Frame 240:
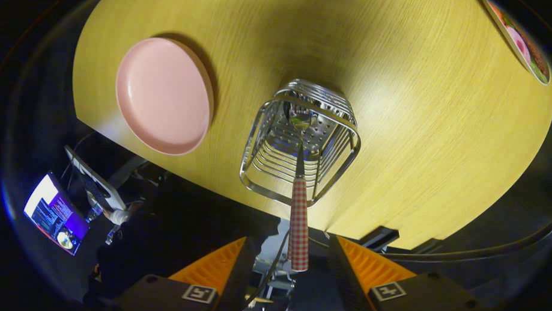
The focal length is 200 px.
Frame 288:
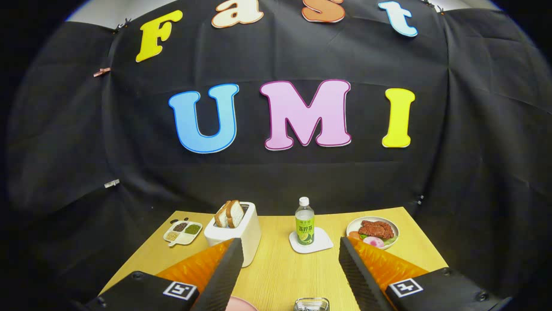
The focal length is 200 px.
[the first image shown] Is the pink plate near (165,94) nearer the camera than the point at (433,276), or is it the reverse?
The point at (433,276)

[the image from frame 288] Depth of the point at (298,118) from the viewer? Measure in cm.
About 73.9 centimetres

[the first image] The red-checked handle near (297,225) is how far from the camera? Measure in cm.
About 13.7 centimetres

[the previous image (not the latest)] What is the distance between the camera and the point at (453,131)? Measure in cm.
About 16.1 centimetres

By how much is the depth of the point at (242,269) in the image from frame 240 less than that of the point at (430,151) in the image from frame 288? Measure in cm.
61.6 centimetres

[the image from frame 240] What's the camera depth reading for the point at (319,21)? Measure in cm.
About 14.3 centimetres

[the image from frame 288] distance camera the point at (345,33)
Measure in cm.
About 61.1 centimetres

